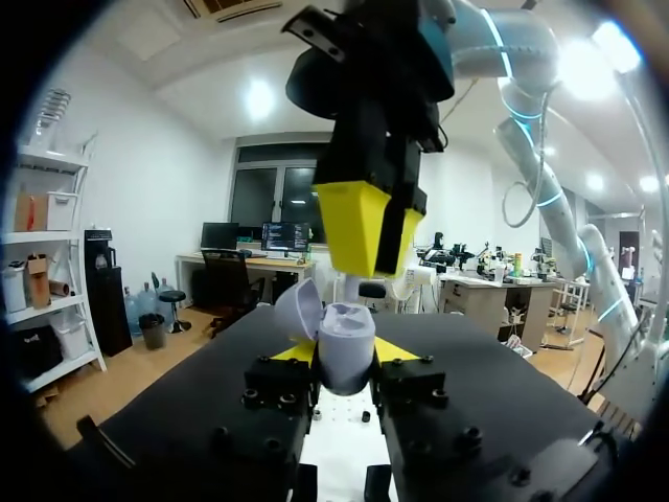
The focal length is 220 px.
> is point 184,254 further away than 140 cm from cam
yes
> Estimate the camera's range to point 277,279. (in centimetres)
Close to 223.8 cm.
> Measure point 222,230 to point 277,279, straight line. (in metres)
My estimate is 1.026 m.
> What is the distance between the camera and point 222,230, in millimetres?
Point 222,230 sits about 2447 mm away.
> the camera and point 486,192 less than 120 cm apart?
no
